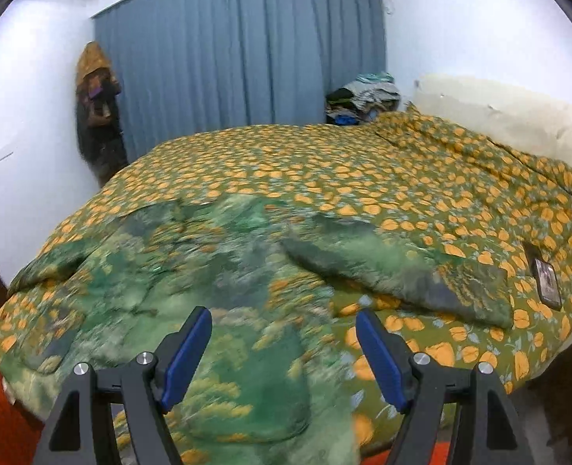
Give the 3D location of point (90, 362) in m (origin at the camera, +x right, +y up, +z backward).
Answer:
(-0.256, -0.166, -0.201)

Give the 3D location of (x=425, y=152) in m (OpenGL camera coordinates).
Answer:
(0.654, 0.384, -0.950)

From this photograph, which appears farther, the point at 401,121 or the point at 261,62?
the point at 261,62

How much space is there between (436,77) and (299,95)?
4.533ft

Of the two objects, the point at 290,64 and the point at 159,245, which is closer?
the point at 159,245

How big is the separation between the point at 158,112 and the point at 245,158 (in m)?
1.912

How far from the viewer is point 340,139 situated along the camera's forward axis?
1299 mm

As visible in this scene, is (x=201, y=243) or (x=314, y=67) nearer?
(x=201, y=243)

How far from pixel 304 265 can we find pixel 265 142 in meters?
1.044

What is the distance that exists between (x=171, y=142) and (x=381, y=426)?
1.804 m

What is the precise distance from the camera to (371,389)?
212 millimetres

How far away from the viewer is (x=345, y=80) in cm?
219.4

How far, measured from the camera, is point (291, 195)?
681 millimetres

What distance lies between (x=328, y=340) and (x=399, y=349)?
0.610 feet

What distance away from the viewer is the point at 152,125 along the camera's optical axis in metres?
2.190

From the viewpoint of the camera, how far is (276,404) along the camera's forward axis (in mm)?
189

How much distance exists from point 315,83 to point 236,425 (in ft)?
8.472

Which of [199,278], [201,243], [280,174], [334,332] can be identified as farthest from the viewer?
[280,174]

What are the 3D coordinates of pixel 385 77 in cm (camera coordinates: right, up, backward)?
(104.6, 163.2, -198.2)

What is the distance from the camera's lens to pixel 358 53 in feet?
6.632

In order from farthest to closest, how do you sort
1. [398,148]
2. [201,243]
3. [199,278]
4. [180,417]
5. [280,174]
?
[398,148], [280,174], [201,243], [199,278], [180,417]

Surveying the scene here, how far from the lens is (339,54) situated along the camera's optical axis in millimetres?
2026

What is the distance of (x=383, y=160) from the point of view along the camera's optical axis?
36.88 inches
